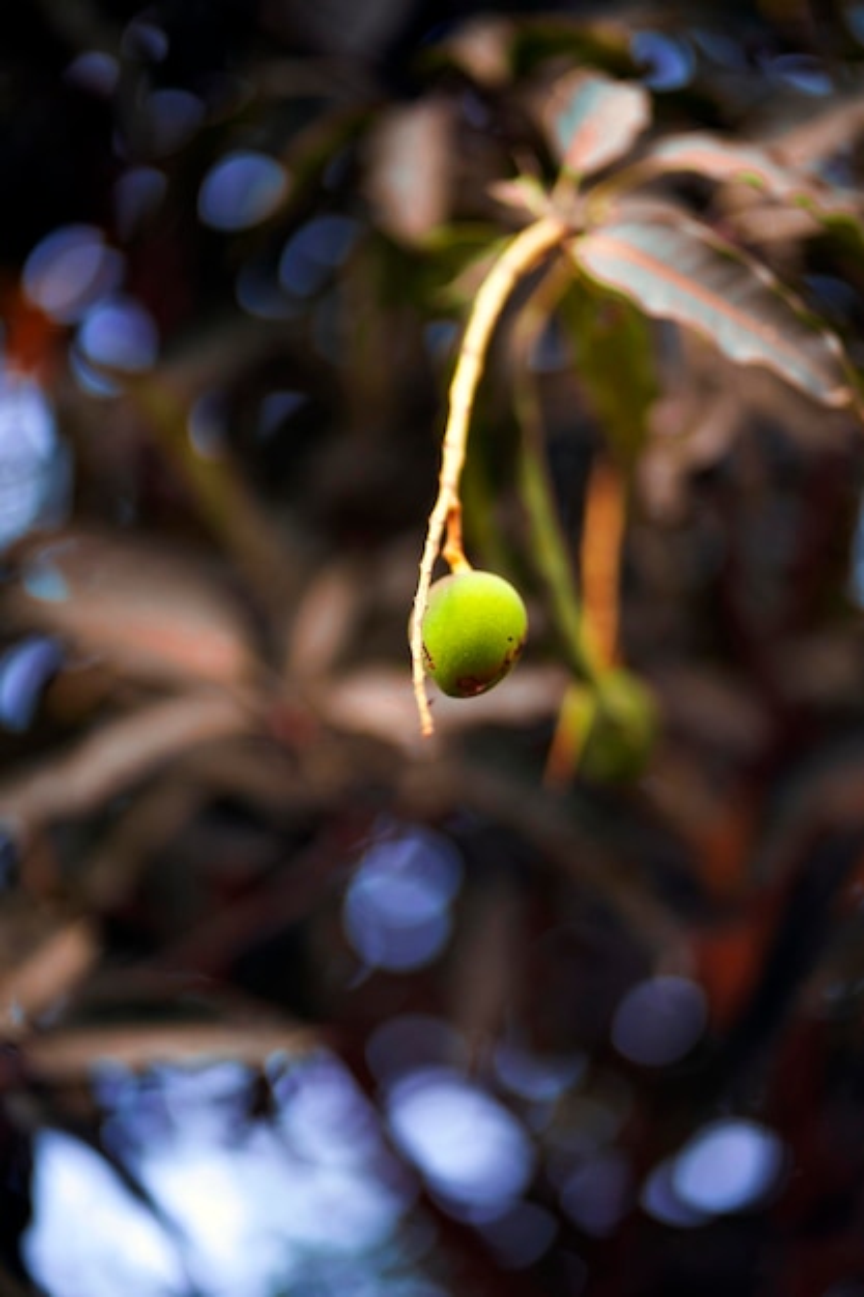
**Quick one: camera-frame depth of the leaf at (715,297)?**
Approx. 30.5 in.

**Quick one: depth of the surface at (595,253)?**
Approx. 30.7 in.

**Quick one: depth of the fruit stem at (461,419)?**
Approx. 25.8 in.

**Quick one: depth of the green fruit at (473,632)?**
Approx. 25.1 in.

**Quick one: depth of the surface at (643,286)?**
Approx. 30.3 in.

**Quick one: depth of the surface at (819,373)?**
Approx. 30.1 in.

